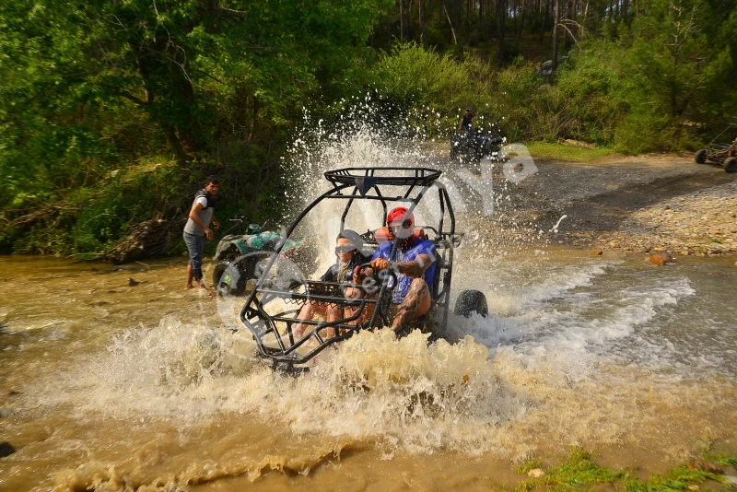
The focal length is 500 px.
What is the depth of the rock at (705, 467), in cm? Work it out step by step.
Edge pixels: (687, 463), (723, 471)
True size ≈ 25.4 cm
Apparent size = √((723 − 687)² + (471 − 463)²) = 37 px
Distance from the camera = focal length × true size / apparent size = 500 × 25.4 / 37 = 343.2 cm
